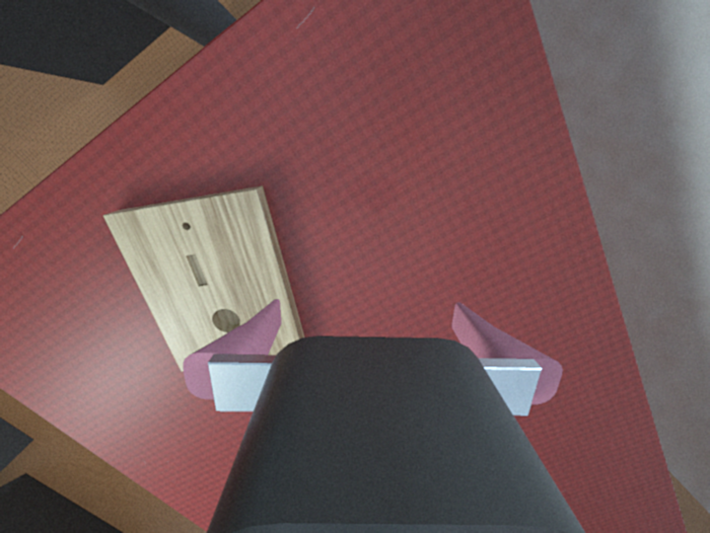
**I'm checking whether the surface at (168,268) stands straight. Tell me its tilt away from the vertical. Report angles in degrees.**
90°

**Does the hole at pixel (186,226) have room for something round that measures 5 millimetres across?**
yes

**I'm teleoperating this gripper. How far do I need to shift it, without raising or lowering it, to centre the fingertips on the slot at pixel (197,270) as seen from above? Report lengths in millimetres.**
156 millimetres

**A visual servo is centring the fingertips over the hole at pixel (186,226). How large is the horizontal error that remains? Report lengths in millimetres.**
155 millimetres

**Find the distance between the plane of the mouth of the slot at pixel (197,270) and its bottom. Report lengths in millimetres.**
4 millimetres

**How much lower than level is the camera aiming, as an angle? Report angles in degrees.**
67°

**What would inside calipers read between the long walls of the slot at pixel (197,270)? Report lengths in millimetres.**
10 millimetres

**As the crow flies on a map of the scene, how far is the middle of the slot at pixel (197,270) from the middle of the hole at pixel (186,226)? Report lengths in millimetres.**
43 millimetres

